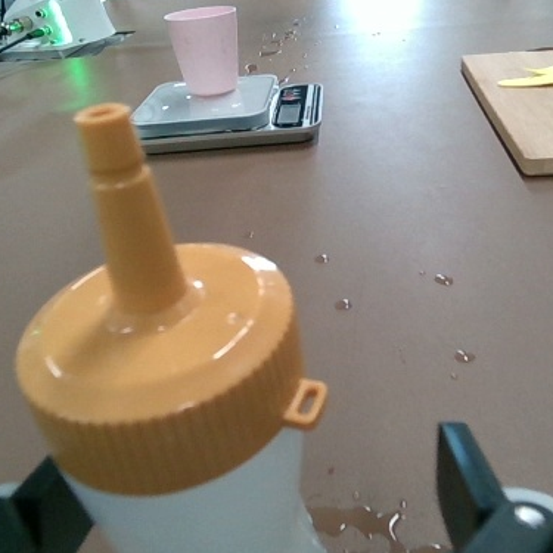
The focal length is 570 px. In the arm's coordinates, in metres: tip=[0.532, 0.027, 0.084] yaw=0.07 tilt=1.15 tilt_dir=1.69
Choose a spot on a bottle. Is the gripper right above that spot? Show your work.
Bottle: pixel (217, 515)
Spot straight below the gripper: below the image
Error right in the image ≈ -0.003 m
Error up in the image ≈ -0.048 m, after correcting for the viewing angle (in raw pixels, the point is above the landing spot)
Image right, in the arm's axes = (cos(yaw), sin(yaw)) = (cos(0.07), sin(0.07)) = (0.998, 0.070)
Image up, in the arm's axes = (-sin(yaw), cos(yaw)) = (-0.070, 0.998)
Move = error right × image right + error up × image up = -0.003 × (0.998, 0.070) + (-0.048) × (-0.070, 0.998) = (0.000, -0.048) m
New position = tip + move = (0.532, 0.027) + (0.000, -0.048) = (0.532, -0.021) m
Length of the move = √(0.000² + (-0.048)²) = 0.048 m
Lined up (within 0.02 m)? 0.048 ≥ 0.02, so no
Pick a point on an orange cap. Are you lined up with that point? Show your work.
Orange cap: pixel (158, 364)
Spot straight below the gripper: below the image
Error right in the image ≈ -0.008 m
Error up in the image ≈ -0.041 m, after correcting for the viewing angle (in raw pixels, the point is above the landing spot)
Image right, in the arm's axes = (cos(yaw), sin(yaw)) = (cos(0.07), sin(0.07)) = (0.998, 0.070)
Image up, in the arm's axes = (-sin(yaw), cos(yaw)) = (-0.070, 0.998)
Move = error right × image right + error up × image up = -0.008 × (0.998, 0.070) + (-0.041) × (-0.070, 0.998) = (-0.005, -0.041) m
New position = tip + move = (0.532, 0.027) + (-0.005, -0.041) = (0.527, -0.014) m
Length of the move = √((-0.005)² + (-0.041)²) = 0.041 m
Lined up (within 0.02 m)? 0.041 ≥ 0.02, so no
